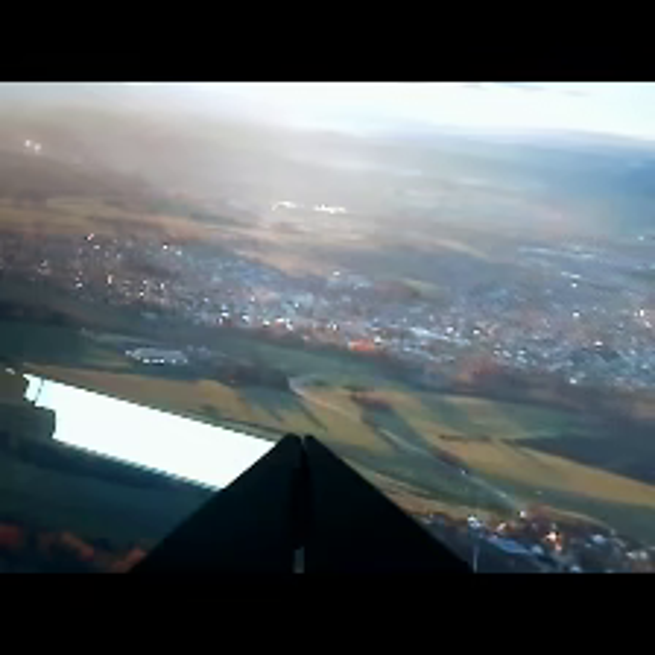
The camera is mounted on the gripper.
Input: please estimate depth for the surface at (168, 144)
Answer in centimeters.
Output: 44.8 centimeters
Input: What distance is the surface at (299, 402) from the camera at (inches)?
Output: 16.8 inches
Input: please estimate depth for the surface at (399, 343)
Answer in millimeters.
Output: 415 millimeters
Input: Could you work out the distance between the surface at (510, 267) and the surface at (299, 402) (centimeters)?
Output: 15.2 centimeters
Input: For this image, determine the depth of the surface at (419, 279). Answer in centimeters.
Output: 41.3 centimeters
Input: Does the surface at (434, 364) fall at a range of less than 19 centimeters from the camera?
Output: nope
